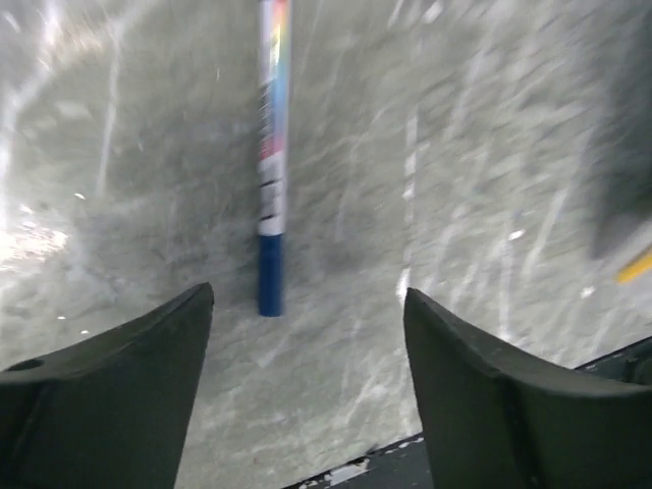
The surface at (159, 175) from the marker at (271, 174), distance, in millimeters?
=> Approximately 46 millimetres.
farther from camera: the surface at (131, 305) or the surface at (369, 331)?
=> The surface at (369, 331).
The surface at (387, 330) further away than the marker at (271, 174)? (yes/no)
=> Yes.
